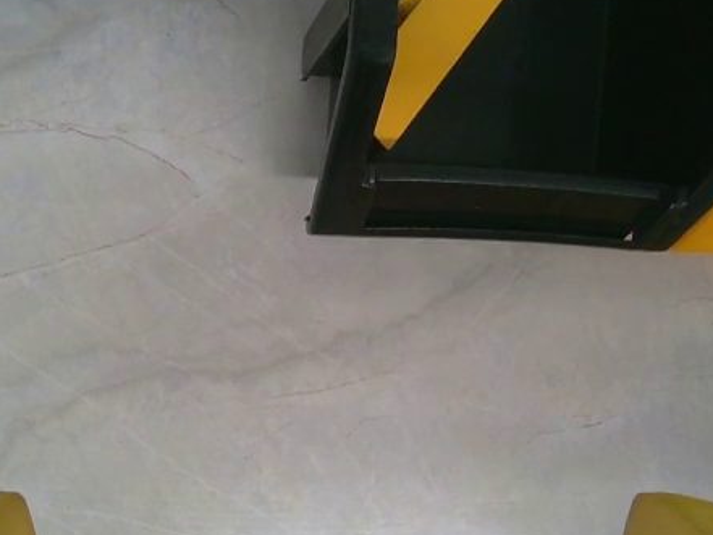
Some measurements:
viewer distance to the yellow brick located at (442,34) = 187 millimetres
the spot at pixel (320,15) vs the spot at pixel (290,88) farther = the spot at pixel (290,88)
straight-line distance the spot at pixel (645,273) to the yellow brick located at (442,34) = 128 millimetres
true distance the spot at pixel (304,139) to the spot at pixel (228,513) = 131 millimetres
